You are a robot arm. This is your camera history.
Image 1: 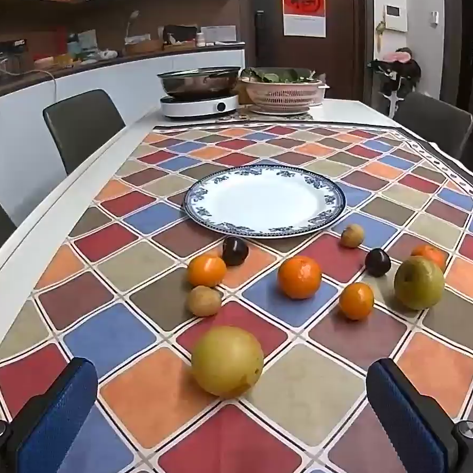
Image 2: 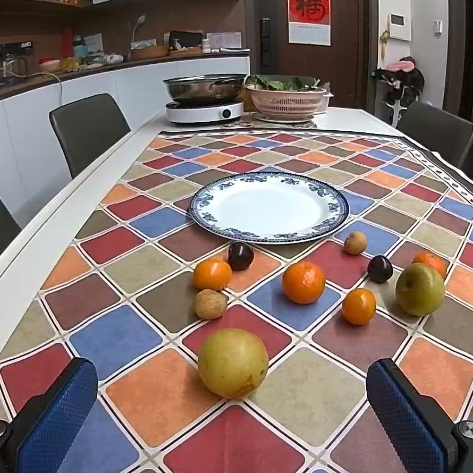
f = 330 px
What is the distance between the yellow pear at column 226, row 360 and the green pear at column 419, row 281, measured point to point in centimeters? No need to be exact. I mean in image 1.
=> 18 centimetres
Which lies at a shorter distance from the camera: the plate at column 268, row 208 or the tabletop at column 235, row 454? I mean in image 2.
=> the tabletop
